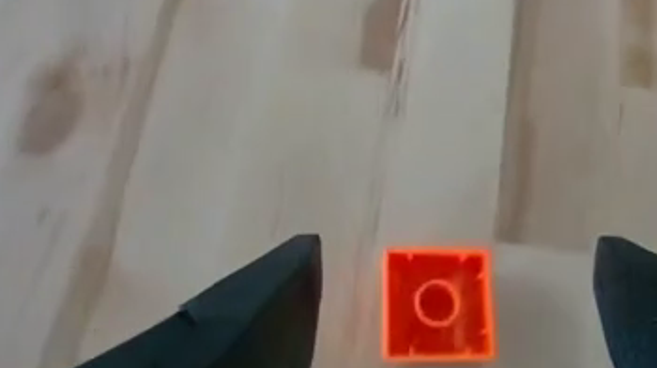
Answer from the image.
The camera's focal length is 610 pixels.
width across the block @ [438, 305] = 3.1 cm
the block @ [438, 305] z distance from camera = 17.7 cm
